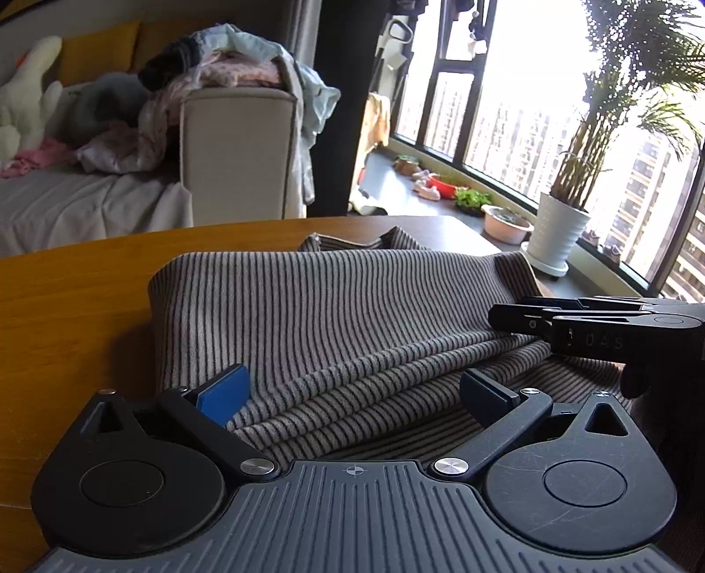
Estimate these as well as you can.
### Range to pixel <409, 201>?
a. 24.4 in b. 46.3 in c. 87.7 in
c

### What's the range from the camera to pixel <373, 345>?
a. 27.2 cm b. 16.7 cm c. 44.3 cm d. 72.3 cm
b

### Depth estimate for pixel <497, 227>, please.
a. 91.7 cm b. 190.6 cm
b

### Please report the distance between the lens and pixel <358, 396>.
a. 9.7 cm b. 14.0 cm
b

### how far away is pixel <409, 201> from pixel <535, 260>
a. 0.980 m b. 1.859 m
a

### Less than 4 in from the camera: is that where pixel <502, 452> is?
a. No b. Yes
b

